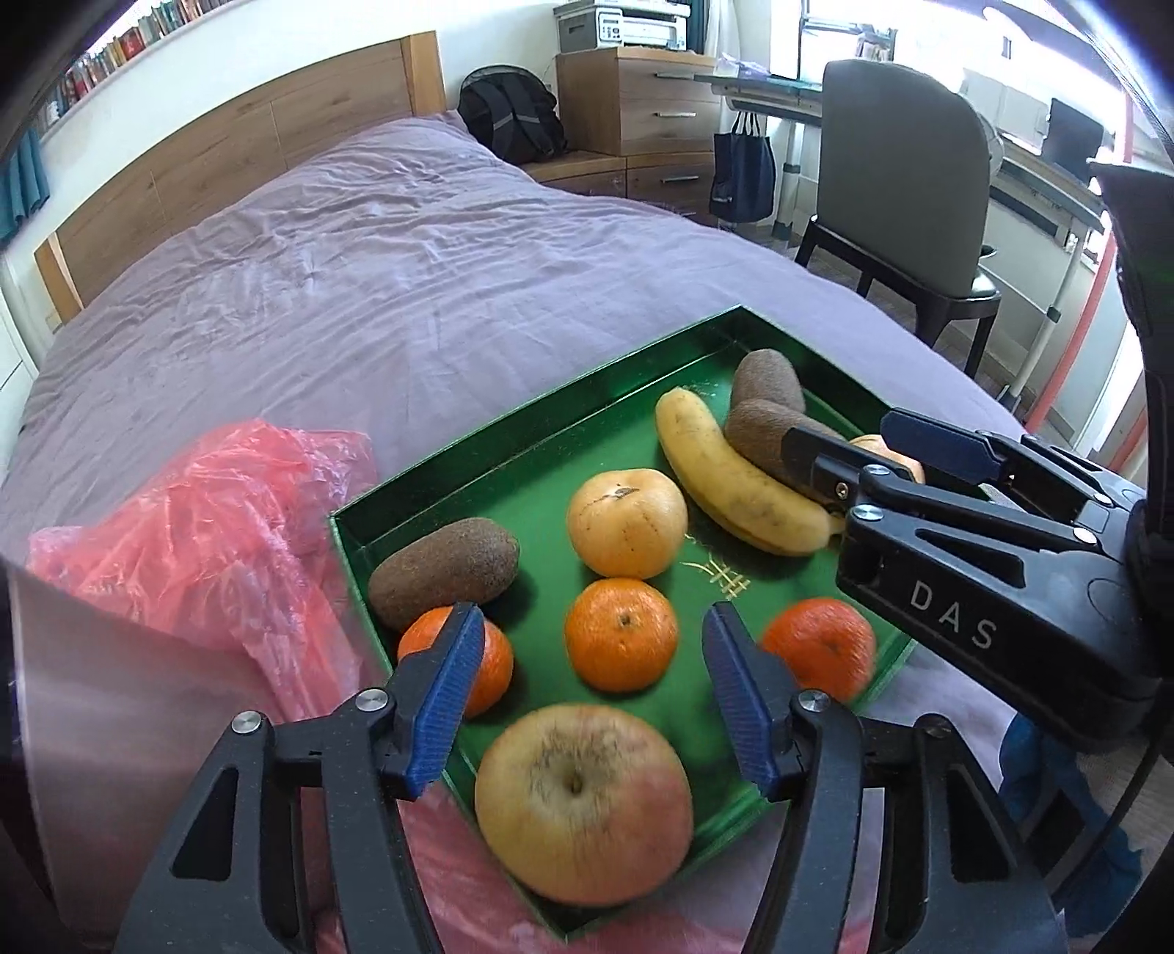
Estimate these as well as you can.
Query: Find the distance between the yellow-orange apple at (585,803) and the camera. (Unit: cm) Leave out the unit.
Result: 10.6
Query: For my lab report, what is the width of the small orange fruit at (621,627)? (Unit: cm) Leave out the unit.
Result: 4.4
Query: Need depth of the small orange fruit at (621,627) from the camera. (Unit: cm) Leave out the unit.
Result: 15.9
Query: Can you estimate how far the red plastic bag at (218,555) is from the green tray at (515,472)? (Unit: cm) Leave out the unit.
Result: 17.0
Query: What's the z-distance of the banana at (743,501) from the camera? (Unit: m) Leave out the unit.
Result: 0.197
